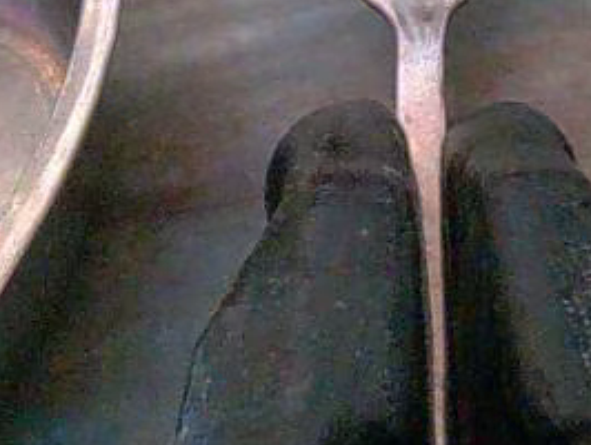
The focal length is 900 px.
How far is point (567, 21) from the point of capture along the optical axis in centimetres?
11.8

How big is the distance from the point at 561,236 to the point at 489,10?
6.1 centimetres

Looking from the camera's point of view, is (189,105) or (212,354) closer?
(212,354)

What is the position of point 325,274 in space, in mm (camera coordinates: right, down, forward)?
(2, 4, 67)

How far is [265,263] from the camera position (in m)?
0.072

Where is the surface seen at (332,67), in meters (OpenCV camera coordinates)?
(0.005, -0.022, 0.129)

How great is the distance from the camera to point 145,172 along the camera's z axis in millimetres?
133

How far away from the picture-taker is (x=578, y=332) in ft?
0.211

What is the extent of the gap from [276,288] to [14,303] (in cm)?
4.5

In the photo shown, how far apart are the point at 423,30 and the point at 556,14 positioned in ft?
0.061

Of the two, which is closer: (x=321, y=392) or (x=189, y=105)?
(x=321, y=392)

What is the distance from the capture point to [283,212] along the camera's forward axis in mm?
79

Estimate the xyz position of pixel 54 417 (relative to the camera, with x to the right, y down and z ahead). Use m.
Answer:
(-0.029, 0.023, 0.115)

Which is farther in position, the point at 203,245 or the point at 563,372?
the point at 203,245

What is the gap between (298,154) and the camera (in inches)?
3.47

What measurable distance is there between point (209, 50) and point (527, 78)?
52 millimetres

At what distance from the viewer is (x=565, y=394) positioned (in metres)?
0.061

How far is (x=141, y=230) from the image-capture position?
0.127 m

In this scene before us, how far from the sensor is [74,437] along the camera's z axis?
4.43 inches

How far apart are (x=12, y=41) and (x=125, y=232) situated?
1.98 inches
